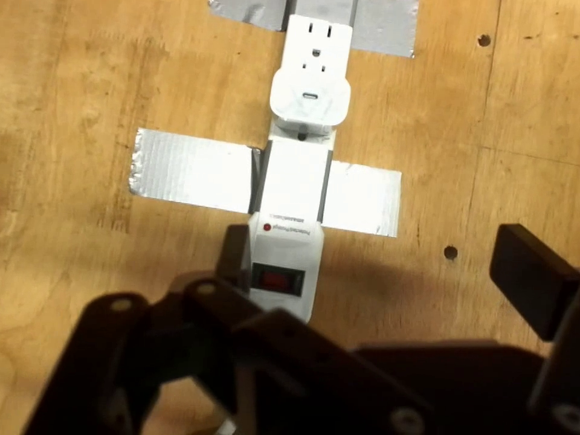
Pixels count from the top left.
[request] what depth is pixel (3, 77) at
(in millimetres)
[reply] 318 mm
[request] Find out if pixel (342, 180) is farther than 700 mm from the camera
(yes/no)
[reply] no
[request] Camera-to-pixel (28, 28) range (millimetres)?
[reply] 323 mm
